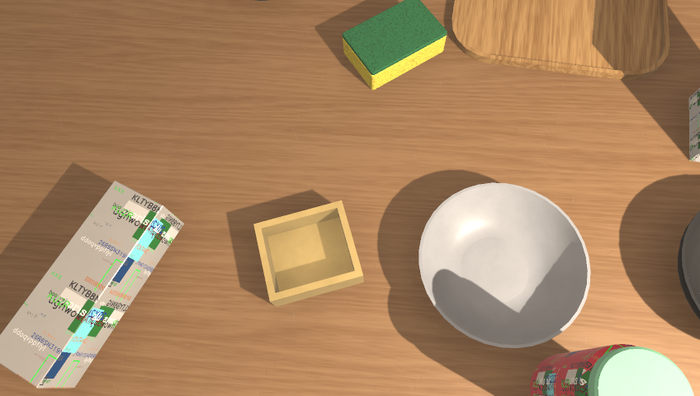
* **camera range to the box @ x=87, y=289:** 49 cm
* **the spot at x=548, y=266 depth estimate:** 53 cm
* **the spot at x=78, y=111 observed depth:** 64 cm
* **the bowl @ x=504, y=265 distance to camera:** 53 cm
